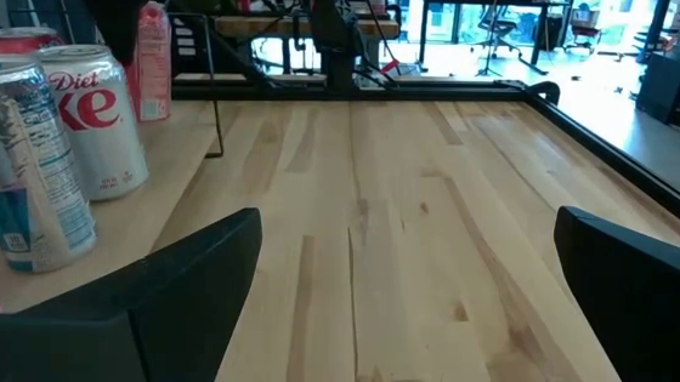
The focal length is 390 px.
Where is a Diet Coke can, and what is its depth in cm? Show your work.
Pixel: (101, 115)
Edges: (75, 45), (125, 193)
Apparent size = √((125 - 75)² + (193 - 45)²) = 156 px
True size ≈ 12.4 cm
Depth = focal length × true size / apparent size = 390 × 12.4 / 156 = 31.0 cm
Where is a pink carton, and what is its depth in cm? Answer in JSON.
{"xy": [154, 61], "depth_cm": 39.0}
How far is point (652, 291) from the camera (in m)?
0.073
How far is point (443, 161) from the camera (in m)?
0.541
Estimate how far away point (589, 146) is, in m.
0.602
